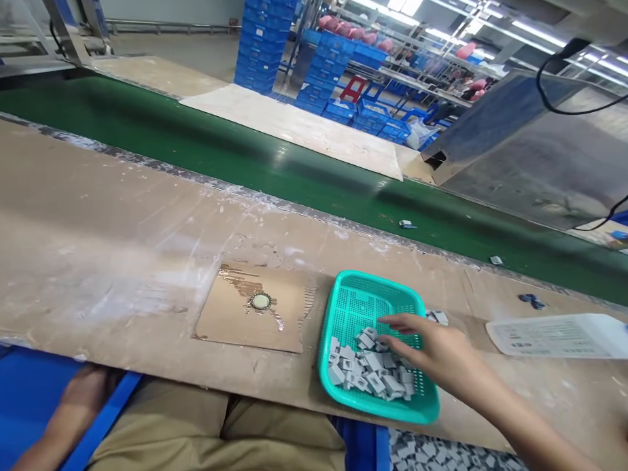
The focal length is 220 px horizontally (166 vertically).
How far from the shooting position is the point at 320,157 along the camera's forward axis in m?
0.715

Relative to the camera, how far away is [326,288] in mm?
375

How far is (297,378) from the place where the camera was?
27.3cm

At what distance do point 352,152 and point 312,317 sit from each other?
761 millimetres

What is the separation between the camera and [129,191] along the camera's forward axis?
0.349 metres

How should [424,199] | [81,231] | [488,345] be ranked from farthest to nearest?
[424,199], [488,345], [81,231]

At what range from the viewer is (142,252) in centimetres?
29.4

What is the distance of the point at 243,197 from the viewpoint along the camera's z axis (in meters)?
0.451

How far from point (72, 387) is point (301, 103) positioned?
3.399 metres

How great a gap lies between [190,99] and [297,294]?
2.846 feet

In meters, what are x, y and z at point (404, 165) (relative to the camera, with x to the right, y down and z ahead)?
(0.349, -0.369, 0.946)

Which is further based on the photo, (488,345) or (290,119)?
(290,119)

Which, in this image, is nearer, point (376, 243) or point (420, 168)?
point (376, 243)

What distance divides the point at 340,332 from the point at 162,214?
1.292ft

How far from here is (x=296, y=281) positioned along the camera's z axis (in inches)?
14.16

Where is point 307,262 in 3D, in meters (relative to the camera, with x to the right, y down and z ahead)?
(-0.015, 0.067, 0.405)

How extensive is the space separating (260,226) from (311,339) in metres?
0.266

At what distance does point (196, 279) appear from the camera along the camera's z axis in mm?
301

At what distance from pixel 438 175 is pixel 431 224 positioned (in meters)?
0.389

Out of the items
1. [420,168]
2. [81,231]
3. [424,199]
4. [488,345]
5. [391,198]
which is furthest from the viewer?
[420,168]

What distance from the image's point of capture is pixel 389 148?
3.411ft

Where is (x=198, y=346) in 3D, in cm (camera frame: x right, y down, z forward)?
(-14.5, 18.6, 24.8)

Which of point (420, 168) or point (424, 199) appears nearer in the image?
point (424, 199)
